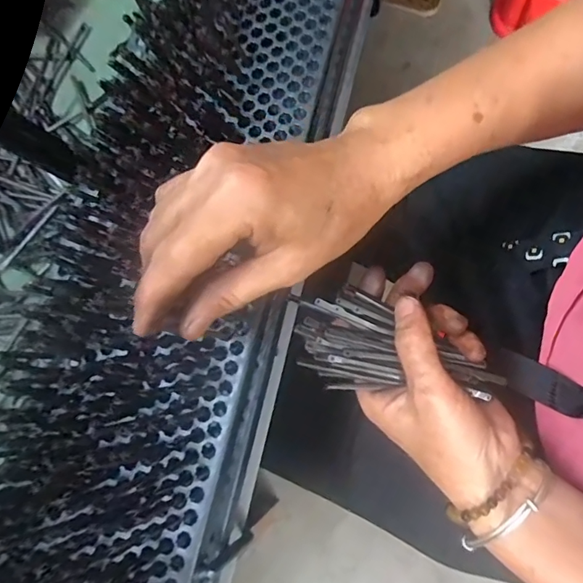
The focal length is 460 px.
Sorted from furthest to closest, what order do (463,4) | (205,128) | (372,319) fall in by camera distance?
(463,4)
(205,128)
(372,319)

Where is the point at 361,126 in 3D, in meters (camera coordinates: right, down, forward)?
(0.037, -0.082, 0.224)

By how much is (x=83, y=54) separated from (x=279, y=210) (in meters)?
0.369

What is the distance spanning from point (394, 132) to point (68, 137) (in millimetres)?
335

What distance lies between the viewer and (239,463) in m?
0.312

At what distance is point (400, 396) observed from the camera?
0.255 metres

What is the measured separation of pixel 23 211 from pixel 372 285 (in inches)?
12.54

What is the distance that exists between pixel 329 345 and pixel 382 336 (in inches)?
1.21

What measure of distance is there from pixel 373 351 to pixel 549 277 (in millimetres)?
170

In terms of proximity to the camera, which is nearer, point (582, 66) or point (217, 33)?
point (582, 66)

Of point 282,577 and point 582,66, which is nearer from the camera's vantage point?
point 582,66

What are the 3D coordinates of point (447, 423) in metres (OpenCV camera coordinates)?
(0.081, 0.067, 0.226)

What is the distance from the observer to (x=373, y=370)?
0.259 m

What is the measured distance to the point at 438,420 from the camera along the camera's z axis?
0.228 meters

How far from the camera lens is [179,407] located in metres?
0.287

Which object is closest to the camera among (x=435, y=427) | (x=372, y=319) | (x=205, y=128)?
(x=435, y=427)

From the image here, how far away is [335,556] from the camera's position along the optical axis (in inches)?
35.72

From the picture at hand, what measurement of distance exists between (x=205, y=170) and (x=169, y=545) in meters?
0.204

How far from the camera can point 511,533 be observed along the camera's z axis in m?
0.229

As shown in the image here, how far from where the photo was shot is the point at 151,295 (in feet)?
0.695

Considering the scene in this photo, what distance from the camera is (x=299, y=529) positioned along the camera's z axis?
0.915 meters

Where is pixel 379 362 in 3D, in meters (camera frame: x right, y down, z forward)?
(0.053, 0.040, 0.258)

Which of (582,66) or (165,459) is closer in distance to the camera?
(582,66)
